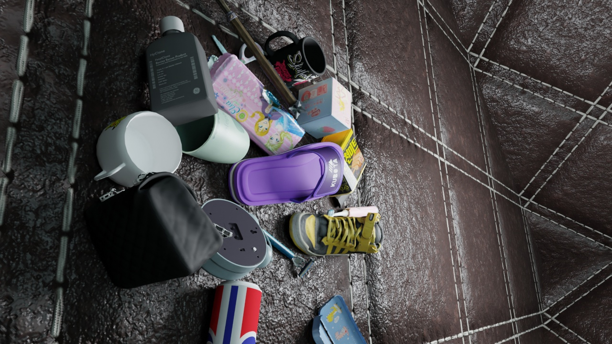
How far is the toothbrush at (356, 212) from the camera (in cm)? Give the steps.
Edge pixels: (326, 214), (379, 210)
Physical span parallel to the image plane ≈ 12.4 cm
Span in the image = √((379 - 326)² + (214 - 210)²) = 53 px
Focal length ≈ 440 px
Distance = focal length × physical span / span in the image = 440 × 12.4 / 53 = 102.9 cm
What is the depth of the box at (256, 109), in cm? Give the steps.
Edge pixels: (212, 66), (293, 148)
Physical span parallel to the image plane ≈ 20.8 cm
Span in the image = √((293 - 212)² + (148 - 66)²) = 115 px
Distance = focal length × physical span / span in the image = 440 × 20.8 / 115 = 79.6 cm
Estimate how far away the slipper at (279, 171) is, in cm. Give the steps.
Edge pixels: (230, 191), (344, 164)
Physical span parallel to the image plane ≈ 21.4 cm
Span in the image = √((344 - 230)² + (191 - 164)²) = 117 px
Distance = focal length × physical span / span in the image = 440 × 21.4 / 117 = 80.5 cm
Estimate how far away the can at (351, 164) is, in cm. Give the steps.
Edge pixels: (338, 132), (351, 192)
Physical span parallel to the image plane ≈ 14.0 cm
Span in the image = √((351 - 338)² + (192 - 132)²) = 61 px
Distance = focal length × physical span / span in the image = 440 × 14.0 / 61 = 101.0 cm
